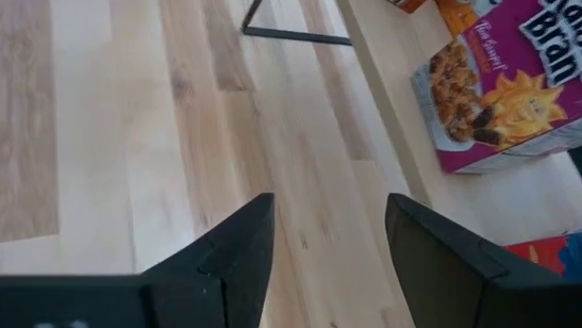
Where does the magenta Raisin Bran cereal box at pixel (526, 85) sit, left or right, with respect to the gripper? Format: JSON
Answer: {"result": "right"}
How far forward until the jaws are level with the magenta Raisin Bran cereal box at pixel (526, 85)? Measure in centimetres. Format: JSON
Answer: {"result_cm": 7.3}
In the picture from the camera on the wrist, what's the up/down difference between the magenta Raisin Bran cereal box at pixel (526, 85) and the gripper's direction line? Measure in centimetres. Format: JSON Positive means down.
Answer: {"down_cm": -2.6}
